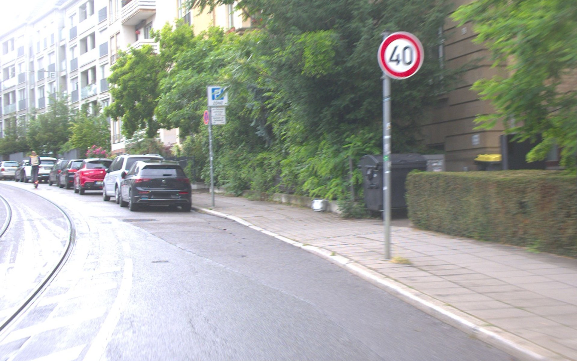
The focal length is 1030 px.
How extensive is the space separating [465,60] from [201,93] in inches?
526

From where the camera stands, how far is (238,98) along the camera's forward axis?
2941 cm

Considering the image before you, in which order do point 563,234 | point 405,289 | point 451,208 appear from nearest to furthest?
1. point 405,289
2. point 563,234
3. point 451,208

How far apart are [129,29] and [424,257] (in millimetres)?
57144

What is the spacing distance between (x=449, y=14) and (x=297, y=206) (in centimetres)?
839

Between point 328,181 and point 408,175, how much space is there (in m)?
2.95

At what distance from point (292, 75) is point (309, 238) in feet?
18.9

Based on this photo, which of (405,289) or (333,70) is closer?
(405,289)

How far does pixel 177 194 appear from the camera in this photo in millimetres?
29188

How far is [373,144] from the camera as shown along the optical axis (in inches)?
935

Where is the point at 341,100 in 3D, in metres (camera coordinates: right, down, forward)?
(1.31, -1.79, 24.53)

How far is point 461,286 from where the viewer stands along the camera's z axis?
464 inches

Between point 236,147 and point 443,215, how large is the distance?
19550mm

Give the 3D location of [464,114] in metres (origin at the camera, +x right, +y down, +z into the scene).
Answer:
(4.50, -1.55, 25.96)

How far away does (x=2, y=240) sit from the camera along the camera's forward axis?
21.9m

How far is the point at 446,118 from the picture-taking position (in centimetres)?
2706

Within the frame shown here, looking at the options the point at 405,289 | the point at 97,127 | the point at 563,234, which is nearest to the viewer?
the point at 405,289

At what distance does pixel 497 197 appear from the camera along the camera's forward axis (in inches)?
591

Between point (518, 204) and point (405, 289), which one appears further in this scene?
point (518, 204)

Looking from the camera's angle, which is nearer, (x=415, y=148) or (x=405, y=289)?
(x=405, y=289)

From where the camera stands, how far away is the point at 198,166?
43.4 metres

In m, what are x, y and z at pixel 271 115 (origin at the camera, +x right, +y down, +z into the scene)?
(-0.43, -1.78, 30.08)

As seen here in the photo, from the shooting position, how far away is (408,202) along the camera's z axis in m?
22.7
